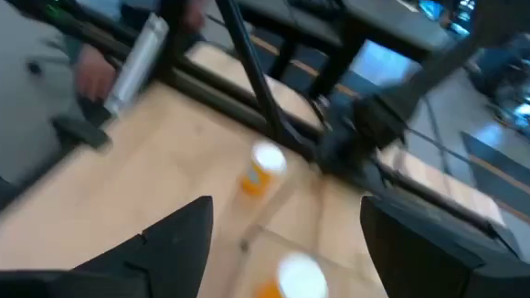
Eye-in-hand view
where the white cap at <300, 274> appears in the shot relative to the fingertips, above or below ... below
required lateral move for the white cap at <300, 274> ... right
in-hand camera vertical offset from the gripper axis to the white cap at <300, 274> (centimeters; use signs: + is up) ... -13.2
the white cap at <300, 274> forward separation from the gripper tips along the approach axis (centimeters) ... 11.0
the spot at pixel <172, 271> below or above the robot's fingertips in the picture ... below
